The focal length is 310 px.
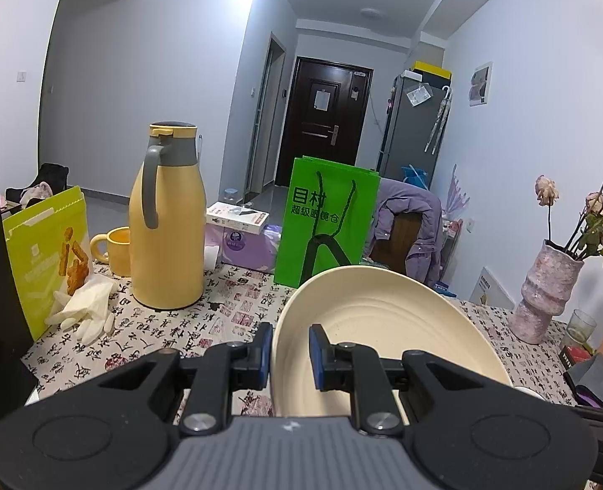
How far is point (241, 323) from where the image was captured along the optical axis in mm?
522

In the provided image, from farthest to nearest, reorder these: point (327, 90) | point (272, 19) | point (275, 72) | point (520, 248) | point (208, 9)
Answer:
point (327, 90) → point (275, 72) → point (272, 19) → point (208, 9) → point (520, 248)

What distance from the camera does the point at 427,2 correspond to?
7.616 feet

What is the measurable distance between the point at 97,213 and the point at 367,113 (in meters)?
3.918

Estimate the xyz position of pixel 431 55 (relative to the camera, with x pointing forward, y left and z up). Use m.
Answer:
(3.007, -1.556, 2.258)

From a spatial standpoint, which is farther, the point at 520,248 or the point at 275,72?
the point at 275,72

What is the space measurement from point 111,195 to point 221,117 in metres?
1.581

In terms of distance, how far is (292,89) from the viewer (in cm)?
445.6

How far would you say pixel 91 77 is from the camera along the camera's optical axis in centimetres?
254.2

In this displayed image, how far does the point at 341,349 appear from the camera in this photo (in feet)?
0.331

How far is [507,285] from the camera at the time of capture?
128.0 centimetres

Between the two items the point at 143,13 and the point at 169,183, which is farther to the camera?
the point at 143,13

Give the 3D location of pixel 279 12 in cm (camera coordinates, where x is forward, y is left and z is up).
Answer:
(298.0, 23.3, 278.4)

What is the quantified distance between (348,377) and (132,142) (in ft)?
11.053

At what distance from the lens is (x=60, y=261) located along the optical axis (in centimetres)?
40.3

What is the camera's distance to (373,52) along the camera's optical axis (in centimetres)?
404.1

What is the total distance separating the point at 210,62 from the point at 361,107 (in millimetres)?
2686

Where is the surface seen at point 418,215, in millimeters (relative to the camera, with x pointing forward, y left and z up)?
(1237, -487, 126)

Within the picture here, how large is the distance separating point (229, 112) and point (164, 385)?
9.308 ft

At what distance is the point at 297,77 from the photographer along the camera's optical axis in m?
4.375

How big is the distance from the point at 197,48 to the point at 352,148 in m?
2.887

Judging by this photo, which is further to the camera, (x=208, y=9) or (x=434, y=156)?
(x=434, y=156)

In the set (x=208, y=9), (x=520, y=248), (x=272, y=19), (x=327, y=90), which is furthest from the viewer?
(x=327, y=90)
